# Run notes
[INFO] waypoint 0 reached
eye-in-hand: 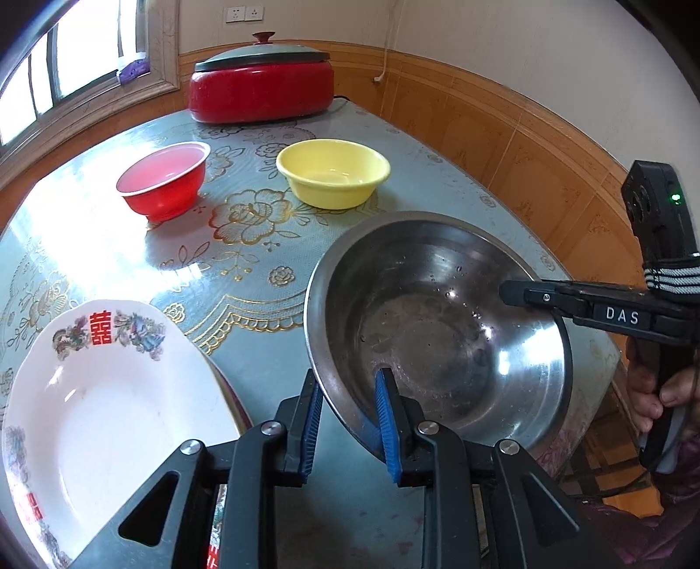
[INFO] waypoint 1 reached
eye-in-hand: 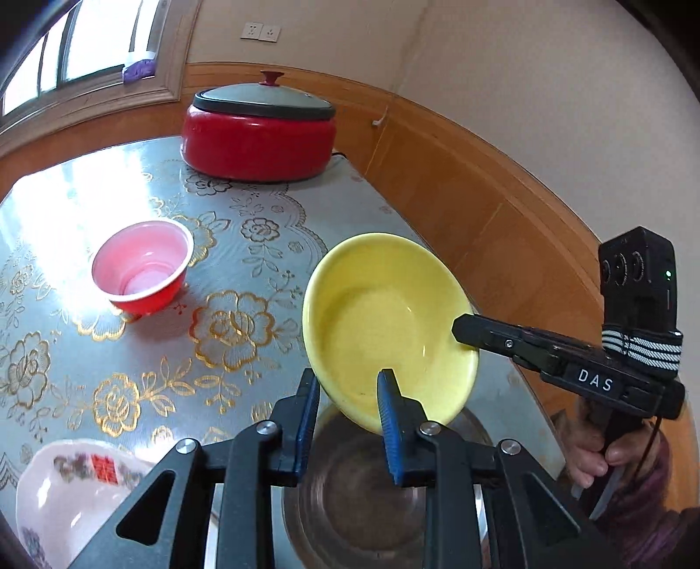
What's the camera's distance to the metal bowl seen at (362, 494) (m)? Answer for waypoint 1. 0.184 metres
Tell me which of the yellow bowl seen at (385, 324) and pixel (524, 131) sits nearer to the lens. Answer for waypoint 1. The yellow bowl seen at (385, 324)
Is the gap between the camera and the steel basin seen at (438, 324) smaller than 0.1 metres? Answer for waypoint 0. No
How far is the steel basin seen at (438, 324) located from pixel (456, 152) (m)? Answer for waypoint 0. 1.186 metres
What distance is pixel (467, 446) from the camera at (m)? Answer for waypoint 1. 0.072 metres
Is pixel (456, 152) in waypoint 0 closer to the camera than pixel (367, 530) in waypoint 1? No
